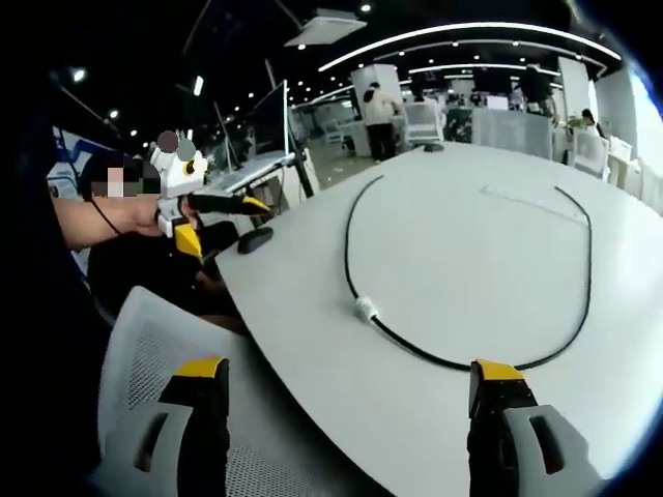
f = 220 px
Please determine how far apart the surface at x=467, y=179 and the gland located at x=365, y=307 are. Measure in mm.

518 millimetres

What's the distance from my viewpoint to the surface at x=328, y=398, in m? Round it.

0.20 metres

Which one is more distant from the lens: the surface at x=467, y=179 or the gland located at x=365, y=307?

The surface at x=467, y=179

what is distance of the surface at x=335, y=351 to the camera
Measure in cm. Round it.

24 centimetres

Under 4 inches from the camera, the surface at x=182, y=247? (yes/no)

No

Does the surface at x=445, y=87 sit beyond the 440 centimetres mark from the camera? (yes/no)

No

